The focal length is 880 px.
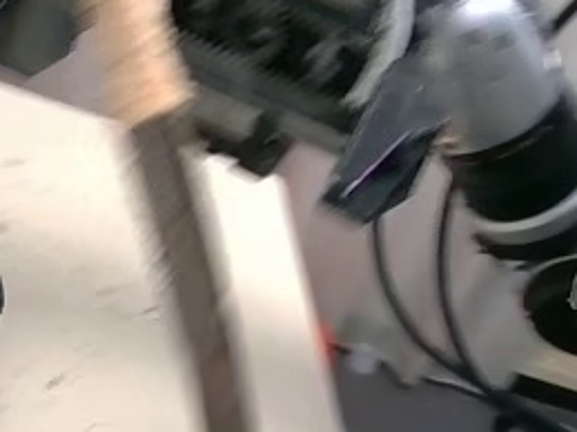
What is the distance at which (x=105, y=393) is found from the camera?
1.276ft

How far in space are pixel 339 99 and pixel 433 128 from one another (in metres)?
0.038

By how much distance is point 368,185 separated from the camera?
0.540ft

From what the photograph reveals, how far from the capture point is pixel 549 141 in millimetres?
336

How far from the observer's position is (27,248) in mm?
479

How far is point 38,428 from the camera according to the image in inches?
13.72

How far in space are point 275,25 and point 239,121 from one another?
0.025 m

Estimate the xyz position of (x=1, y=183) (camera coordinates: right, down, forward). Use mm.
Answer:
(-180, -20, 536)

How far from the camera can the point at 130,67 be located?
121mm

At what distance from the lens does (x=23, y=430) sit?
343mm

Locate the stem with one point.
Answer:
(199, 306)

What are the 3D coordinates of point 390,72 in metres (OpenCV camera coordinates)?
(0.023, -0.032, 0.202)

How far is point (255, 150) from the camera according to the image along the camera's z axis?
8.74 inches
